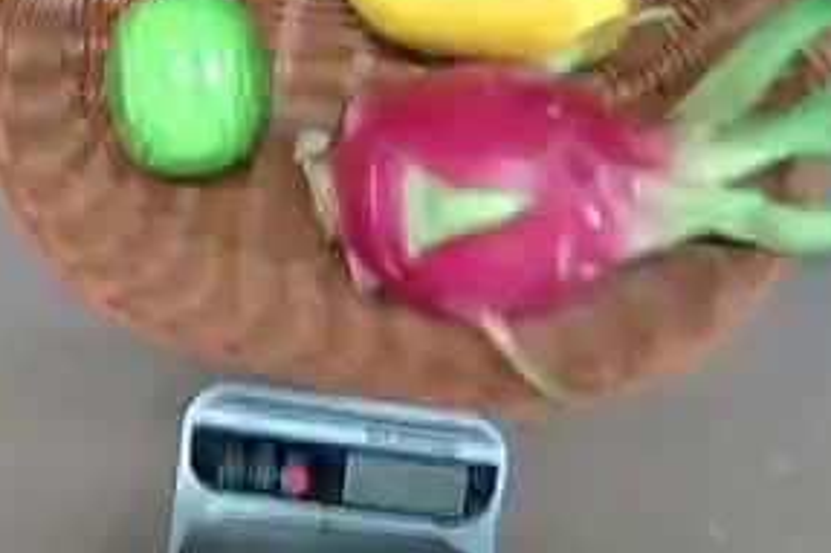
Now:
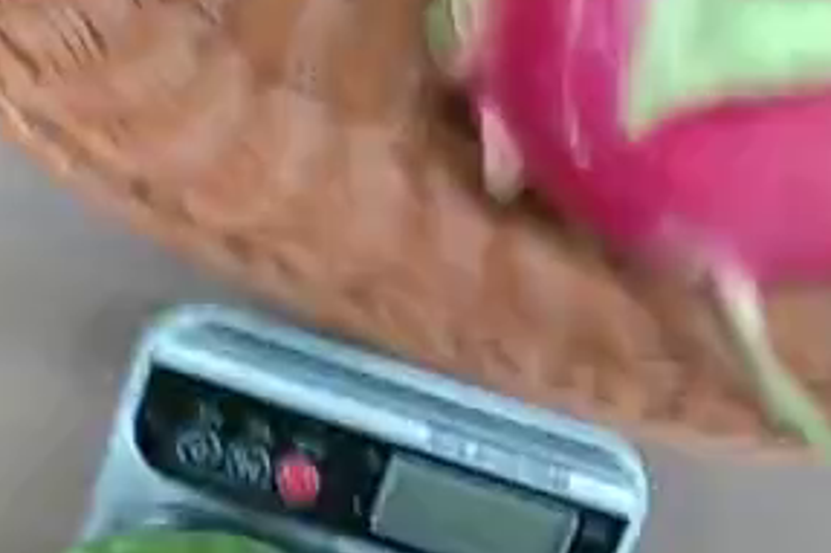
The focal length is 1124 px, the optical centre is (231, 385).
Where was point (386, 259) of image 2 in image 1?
[315, 338]
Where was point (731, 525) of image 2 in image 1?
[569, 461]
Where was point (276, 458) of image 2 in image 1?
[279, 469]
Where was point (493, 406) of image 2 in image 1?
[399, 412]
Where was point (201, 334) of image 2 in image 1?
[220, 402]
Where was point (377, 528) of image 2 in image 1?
[347, 499]
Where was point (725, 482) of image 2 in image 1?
[558, 434]
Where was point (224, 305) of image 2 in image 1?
[230, 381]
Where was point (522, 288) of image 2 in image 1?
[396, 341]
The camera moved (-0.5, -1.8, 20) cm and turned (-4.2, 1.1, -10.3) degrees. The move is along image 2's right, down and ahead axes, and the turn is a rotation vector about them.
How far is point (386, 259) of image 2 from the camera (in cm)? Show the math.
In image 1: (315, 338)
Lens distortion: small
Without the rotation = (315, 338) rotated by (4.2, -1.1, 10.3) degrees = (308, 270)
Shift in x = 308 - 386 = -78 px
Pixels from centre = 308 - 231 = 77 px
Depth = (focal length · move right - pixels from centre · move ahead) / shift = (1124 · (-0.5) - 77 · 20) / (-78) = (-562 - 1540) / (-78) = -2102 / (-78) = 26.9 cm
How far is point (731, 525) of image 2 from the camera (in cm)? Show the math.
In image 1: (569, 461)
Lens distortion: small
Without the rotation = (569, 461) rotated by (4.2, -1.1, 10.3) degrees = (533, 435)
Shift in x = 533 - 731 = -198 px
Pixels from centre = 533 - 231 = 302 px
Depth = (focal length · move right - pixels from centre · move ahead) / shift = (1124 · (-0.5) - 302 · 20) / (-198) = (-562 - 6040) / (-198) = -6602 / (-198) = 33.3 cm
